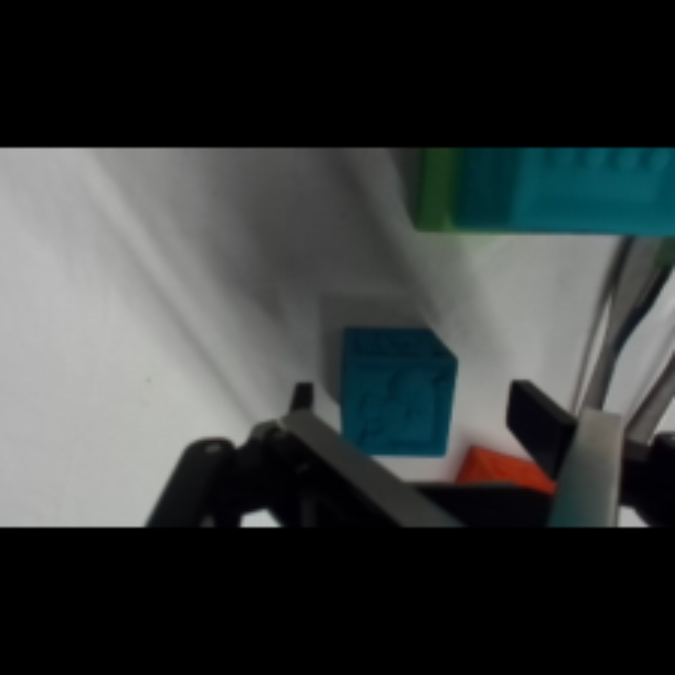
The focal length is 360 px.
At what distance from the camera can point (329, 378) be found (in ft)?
0.77

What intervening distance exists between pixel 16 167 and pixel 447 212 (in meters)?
0.23

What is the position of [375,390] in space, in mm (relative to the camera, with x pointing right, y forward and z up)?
(18, 183, -24)

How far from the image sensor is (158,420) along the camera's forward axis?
0.786 ft

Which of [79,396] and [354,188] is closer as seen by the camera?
[354,188]

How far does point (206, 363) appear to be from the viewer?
22.9cm

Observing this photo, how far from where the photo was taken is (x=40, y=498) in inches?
10.00

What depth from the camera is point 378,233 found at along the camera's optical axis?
210 mm

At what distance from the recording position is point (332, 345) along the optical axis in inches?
8.95

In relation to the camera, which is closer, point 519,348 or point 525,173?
point 525,173

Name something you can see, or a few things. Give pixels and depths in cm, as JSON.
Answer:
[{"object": "blue cube", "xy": [396, 393], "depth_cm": 18.4}, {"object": "teal-green block", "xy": [558, 188], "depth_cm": 10.7}]

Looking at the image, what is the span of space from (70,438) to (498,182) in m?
0.29

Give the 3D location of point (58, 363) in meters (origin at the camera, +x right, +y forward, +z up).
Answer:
(-0.175, 0.228, -0.013)

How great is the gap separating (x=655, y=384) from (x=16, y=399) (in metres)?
0.41

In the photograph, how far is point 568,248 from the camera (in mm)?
213

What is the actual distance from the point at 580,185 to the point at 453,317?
0.12 meters

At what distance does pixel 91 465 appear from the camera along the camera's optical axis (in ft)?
0.81
